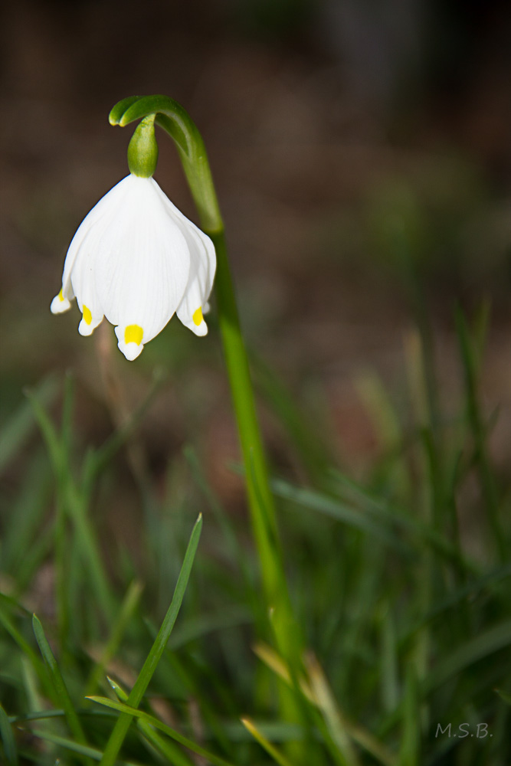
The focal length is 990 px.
Input: Tell me the distance between the camera and the curved flower stem at 231,352. In metres, please. Roughly is fine.
Output: 0.13
Input: What's the straight distance from the tall grass blade at 58,683 over to the curved flower stem at 231,352? In metres, please. Roughly is fine.
Output: 0.05
Input: Find the depth of the blade of grass at 480,433. In metres, please. Roughly is fine.
Output: 0.16
Input: hey which is further back, the surface at 446,546 or the white petal at 141,263
Output: surface at 446,546
Input: Which is farther from the spot the photo was taken from, the flower bell shape at 138,266 or the surface at 282,617?
Output: surface at 282,617
